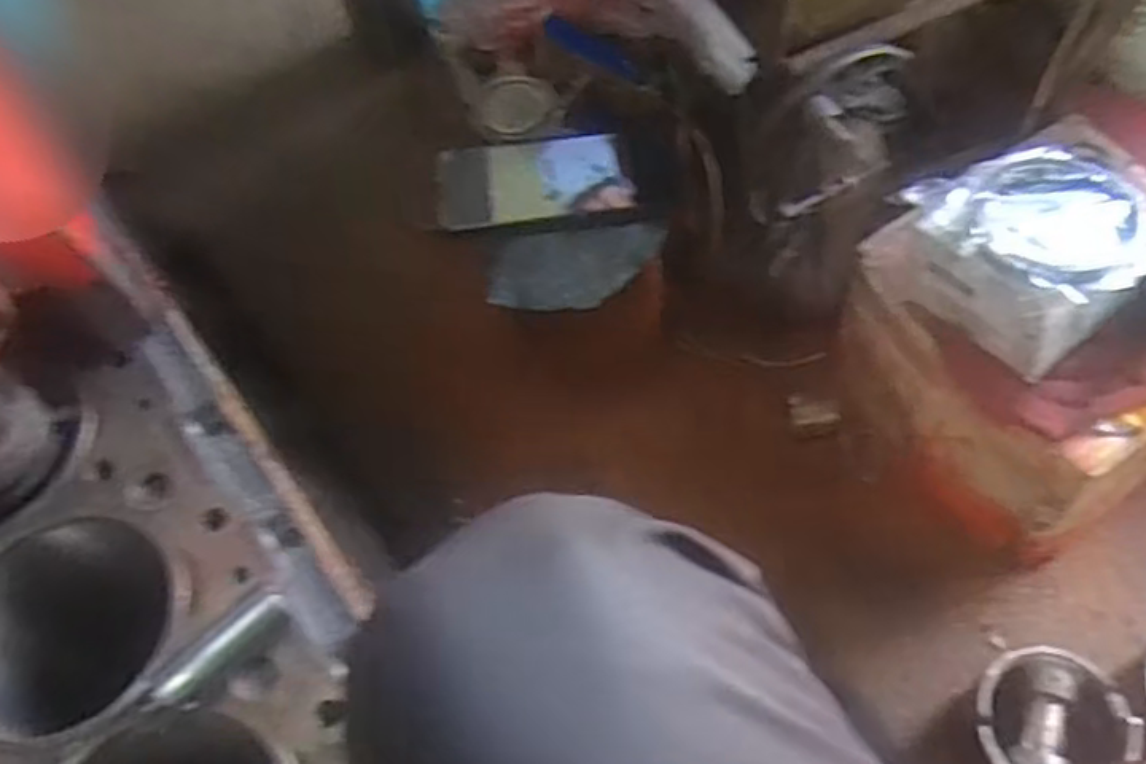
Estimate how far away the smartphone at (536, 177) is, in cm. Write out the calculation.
Edges: (435, 212), (639, 189)
Actual size across the line of sight ≈ 13.6 cm
Size in the image = √((639 − 435)² + (212 − 189)²) = 205 px
Focal length ≈ 990 px
Distance from the camera = focal length × actual size ÷ size in the image = 990 × 13.6 ÷ 205 = 65.7 cm
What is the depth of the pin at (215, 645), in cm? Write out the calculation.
Edges: (156, 706), (283, 595)
Actual size across the line of sight ≈ 6.8 cm
Size in the image = √((283 − 156)² + (706 − 595)²) = 169 px
Distance from the camera = focal length × actual size ÷ size in the image = 990 × 6.8 ÷ 169 = 39.8 cm
